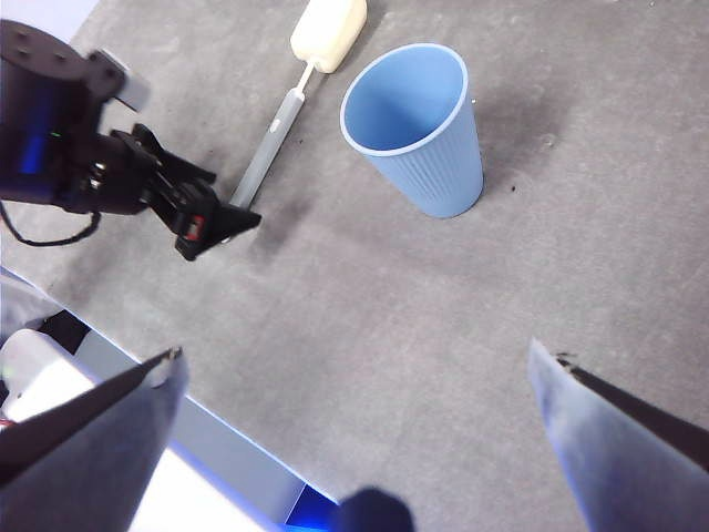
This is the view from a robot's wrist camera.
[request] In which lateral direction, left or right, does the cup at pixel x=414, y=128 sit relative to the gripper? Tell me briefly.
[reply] The cup at pixel x=414, y=128? right.
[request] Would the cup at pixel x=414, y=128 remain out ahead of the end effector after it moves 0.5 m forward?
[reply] No
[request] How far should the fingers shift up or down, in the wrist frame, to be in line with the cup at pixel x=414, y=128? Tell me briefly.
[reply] 0.032 m up in the wrist view.
